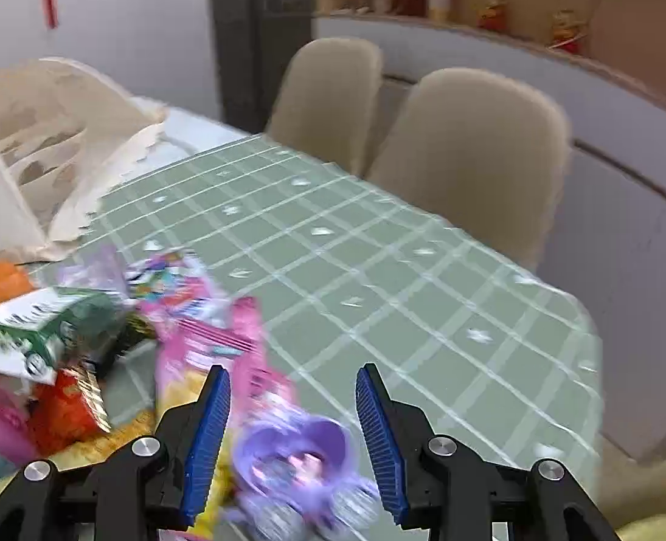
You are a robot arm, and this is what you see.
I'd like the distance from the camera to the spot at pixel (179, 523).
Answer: 5.7 centimetres
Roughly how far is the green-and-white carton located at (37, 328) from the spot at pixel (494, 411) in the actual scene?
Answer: 28.5 centimetres
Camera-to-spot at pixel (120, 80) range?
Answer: 152.6 centimetres
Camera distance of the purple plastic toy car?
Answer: 16.6 centimetres
